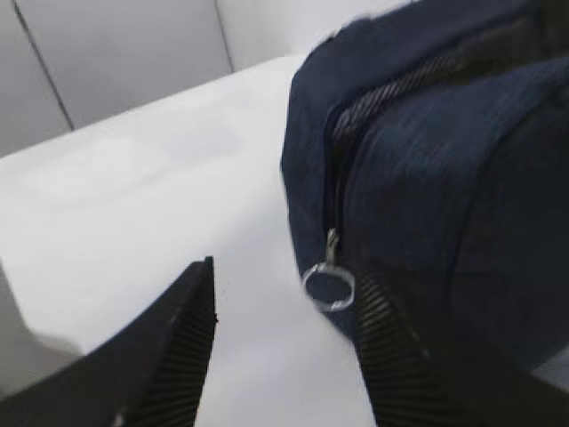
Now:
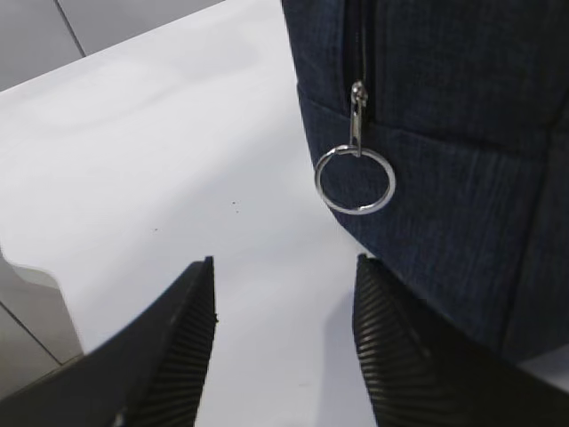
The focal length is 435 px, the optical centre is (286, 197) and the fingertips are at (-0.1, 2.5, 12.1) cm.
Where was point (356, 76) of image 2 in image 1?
[331, 224]
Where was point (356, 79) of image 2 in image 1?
[331, 226]
